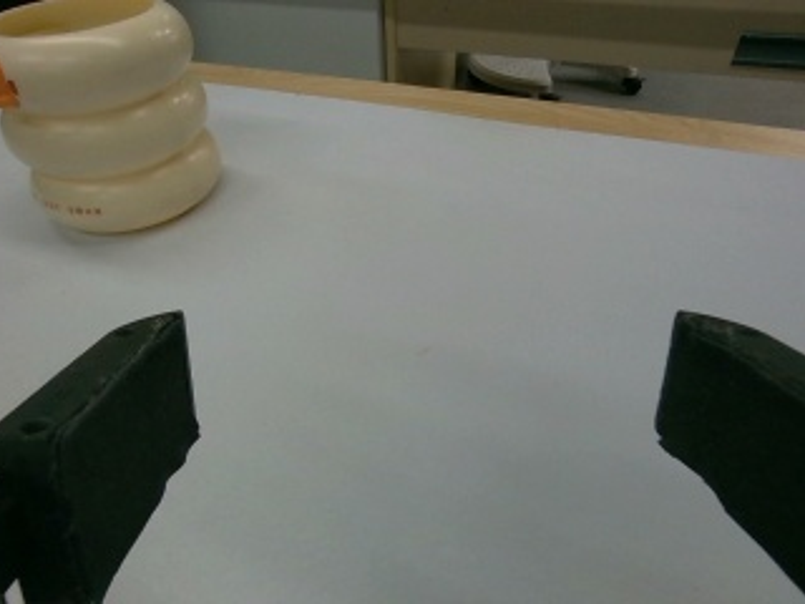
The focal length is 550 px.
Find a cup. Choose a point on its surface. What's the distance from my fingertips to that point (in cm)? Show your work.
Where the fingertips would meet: pixel (419, 334), depth ≈ 11.2 cm
Cup: pixel (89, 106), depth ≈ 24.4 cm
Ahead = object depth − fingertip depth = 24.4 − 11.2 = 13.2 cm
Right of the fingertips ≈ -13.8 cm
Down from the fingertips ≈ -9.4 cm
Total distance = √(ahead² + right² + down²) = √(13.2² + (-13.8)² + (-9.4)²) = 21.3 cm
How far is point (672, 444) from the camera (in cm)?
9.1
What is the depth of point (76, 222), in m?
0.278
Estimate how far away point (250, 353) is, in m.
0.223
